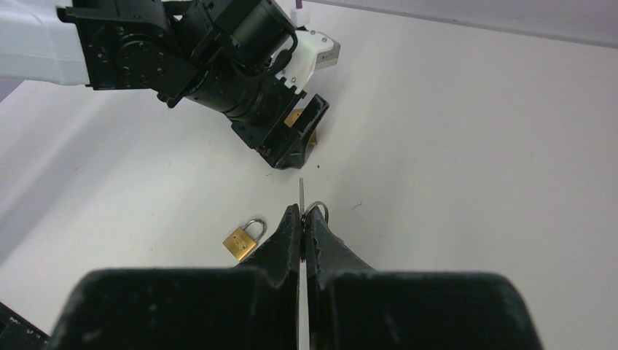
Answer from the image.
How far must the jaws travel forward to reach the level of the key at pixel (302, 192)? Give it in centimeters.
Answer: 17.7
